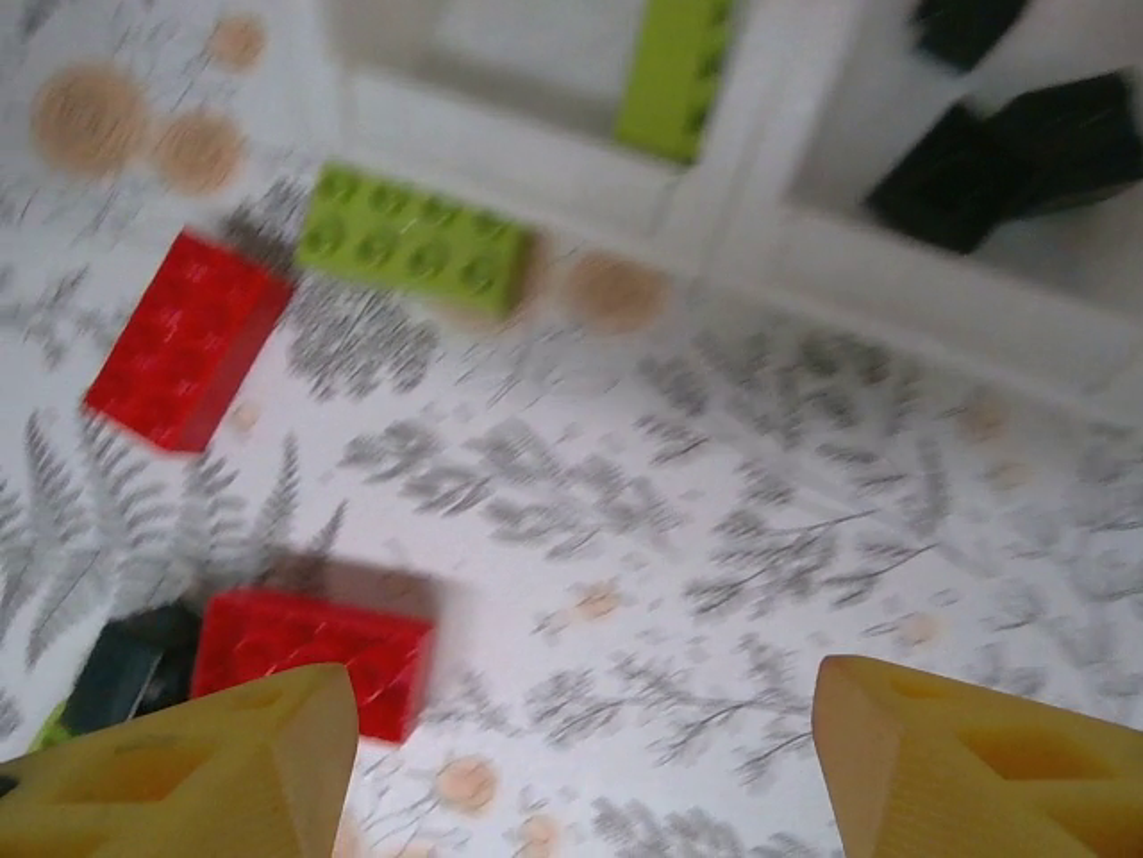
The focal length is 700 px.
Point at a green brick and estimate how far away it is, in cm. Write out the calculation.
Location: (375, 231)
Endpoints: (309, 211), (522, 272)
Size in pixels = sqrt((522 - 309)^2 + (272 - 211)^2) = 222 px
Real size: about 6.6 cm
Depth = focal length * real size / size in pixels = 700 * 6.6 / 222 = 20.8 cm
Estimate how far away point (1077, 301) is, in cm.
16.9
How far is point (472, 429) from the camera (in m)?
0.221
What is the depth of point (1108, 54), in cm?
21.3
